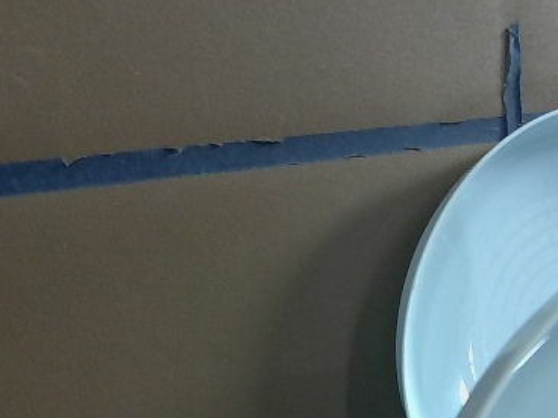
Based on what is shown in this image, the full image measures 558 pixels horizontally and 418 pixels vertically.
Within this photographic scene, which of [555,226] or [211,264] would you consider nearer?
[211,264]

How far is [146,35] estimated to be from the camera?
233 mm

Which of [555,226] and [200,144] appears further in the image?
[555,226]

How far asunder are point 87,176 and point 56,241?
2.2 cm

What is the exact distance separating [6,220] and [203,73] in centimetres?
7.6

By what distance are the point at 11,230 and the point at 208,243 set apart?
5.9cm

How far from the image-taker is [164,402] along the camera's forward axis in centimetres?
23.7

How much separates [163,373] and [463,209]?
0.400 feet

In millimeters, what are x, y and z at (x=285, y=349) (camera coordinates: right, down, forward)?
(2, 50, 250)

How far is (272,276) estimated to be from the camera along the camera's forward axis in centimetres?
24.8

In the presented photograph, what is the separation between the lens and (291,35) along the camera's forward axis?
0.248 metres

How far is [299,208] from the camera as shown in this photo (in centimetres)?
25.1

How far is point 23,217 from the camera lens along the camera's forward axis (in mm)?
222

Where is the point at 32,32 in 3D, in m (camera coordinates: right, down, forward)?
(-0.071, -0.051, 0.222)

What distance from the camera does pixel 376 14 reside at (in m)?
0.258

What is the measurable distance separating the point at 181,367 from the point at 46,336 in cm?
4.3

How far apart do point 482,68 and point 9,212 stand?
0.175 meters

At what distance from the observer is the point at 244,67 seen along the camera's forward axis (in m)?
0.243

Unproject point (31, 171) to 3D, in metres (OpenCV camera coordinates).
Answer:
(-0.073, -0.011, 0.222)

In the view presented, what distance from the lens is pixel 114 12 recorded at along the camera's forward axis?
229mm

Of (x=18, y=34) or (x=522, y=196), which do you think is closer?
(x=18, y=34)
